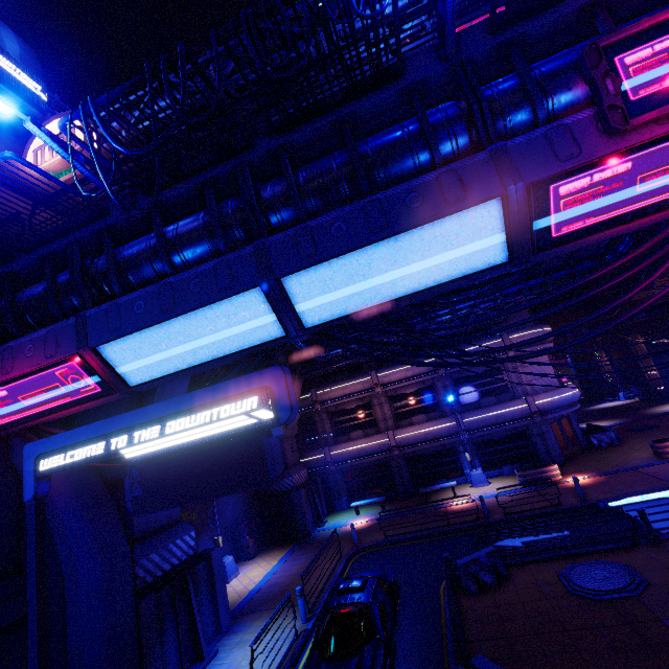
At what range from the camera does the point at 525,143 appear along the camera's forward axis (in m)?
6.13

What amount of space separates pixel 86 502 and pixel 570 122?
48.4ft

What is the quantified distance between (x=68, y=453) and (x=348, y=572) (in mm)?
13679

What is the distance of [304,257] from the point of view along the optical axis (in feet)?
22.7

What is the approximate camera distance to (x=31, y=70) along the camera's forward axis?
20.5 metres

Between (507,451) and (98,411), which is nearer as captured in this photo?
(98,411)

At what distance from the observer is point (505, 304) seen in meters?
18.5

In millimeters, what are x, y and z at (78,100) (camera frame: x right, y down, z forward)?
(-25166, -23005, 32938)

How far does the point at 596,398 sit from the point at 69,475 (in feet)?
209

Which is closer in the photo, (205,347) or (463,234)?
(463,234)

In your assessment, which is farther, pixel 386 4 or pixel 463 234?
pixel 463 234

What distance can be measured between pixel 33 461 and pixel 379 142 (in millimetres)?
9086

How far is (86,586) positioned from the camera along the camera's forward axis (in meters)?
8.69

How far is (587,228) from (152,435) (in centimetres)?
881

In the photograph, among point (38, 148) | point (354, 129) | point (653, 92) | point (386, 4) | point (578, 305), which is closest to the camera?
point (386, 4)

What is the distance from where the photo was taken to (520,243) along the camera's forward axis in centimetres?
656

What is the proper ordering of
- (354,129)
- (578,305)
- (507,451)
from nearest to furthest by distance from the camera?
(354,129) → (507,451) → (578,305)

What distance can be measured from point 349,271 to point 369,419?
21.2 meters

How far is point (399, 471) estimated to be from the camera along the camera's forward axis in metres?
24.9

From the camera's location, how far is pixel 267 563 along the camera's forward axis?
1823 centimetres

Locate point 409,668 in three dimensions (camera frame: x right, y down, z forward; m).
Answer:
(1.93, 8.64, 8.66)

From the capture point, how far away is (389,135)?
23.3 ft

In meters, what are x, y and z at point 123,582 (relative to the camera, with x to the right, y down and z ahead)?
(-5.91, 6.96, 9.38)
